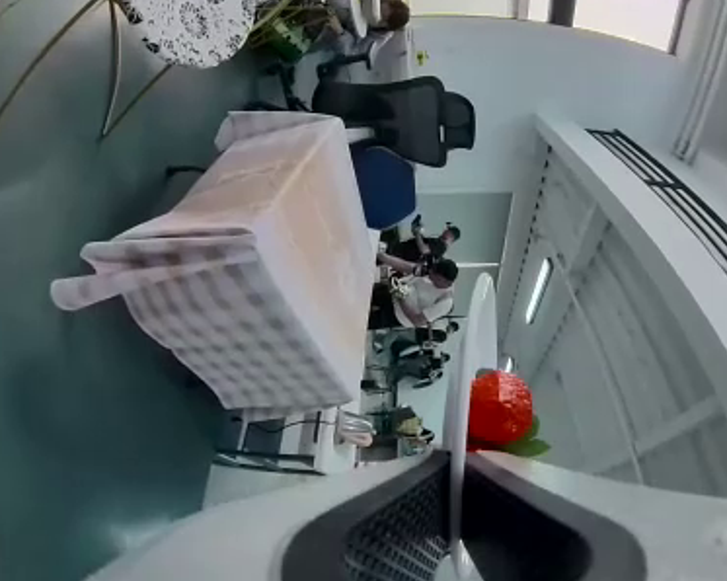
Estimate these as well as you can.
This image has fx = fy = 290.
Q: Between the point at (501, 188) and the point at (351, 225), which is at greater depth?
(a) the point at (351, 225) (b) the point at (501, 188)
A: b
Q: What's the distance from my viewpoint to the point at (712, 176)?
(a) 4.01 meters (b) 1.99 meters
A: b
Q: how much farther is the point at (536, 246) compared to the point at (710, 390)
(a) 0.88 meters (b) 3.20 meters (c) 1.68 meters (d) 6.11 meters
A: b
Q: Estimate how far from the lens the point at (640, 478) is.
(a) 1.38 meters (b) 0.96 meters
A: a
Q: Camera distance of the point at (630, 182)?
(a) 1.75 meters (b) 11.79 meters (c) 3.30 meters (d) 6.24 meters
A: a
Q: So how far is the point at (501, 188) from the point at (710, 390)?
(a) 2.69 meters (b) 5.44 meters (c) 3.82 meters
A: c
